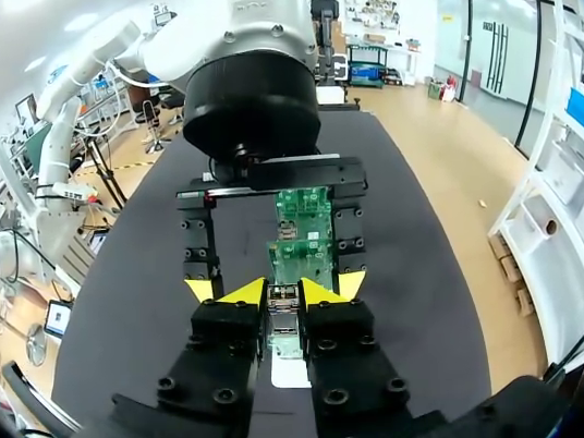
Q1. What distance is the spot at (x=244, y=271) from the camera at? Give it in m. No need to be exact.
A1. 0.33

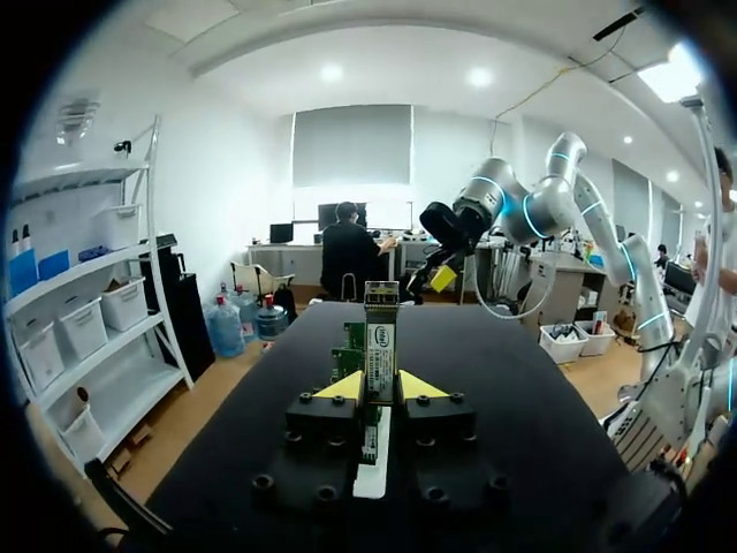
Q2. What distance is the spot at (x=206, y=159) from the camera at? Give it in m. No need to be exact.
A2. 1.67

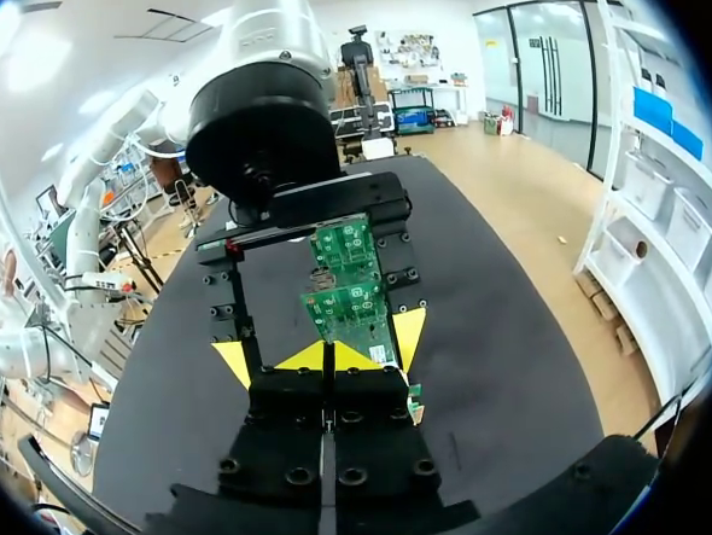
Q3. What distance is the spot at (x=398, y=313) from the camera at? Give it in m. No need to be exact.
A3. 0.13

